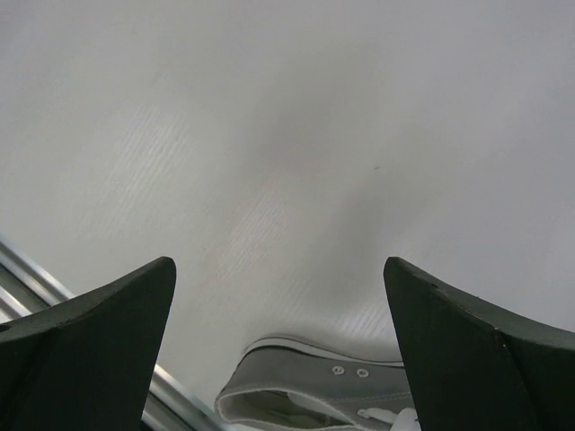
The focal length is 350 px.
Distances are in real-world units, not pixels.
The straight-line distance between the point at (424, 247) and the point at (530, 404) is 0.236 metres.
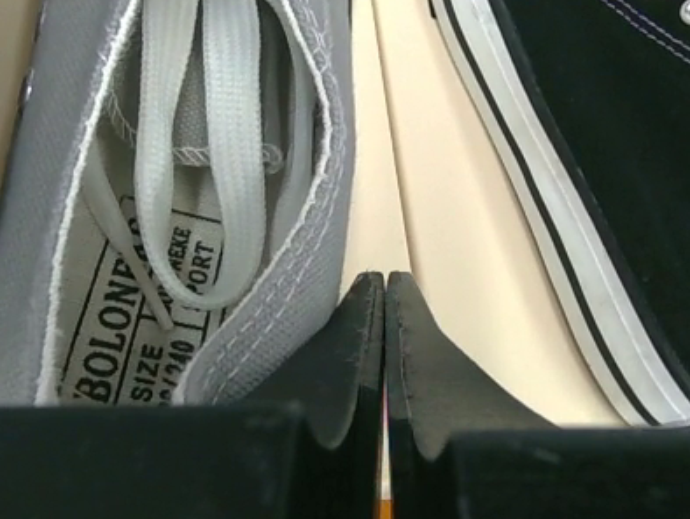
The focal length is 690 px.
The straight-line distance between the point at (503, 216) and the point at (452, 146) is 0.028 metres.
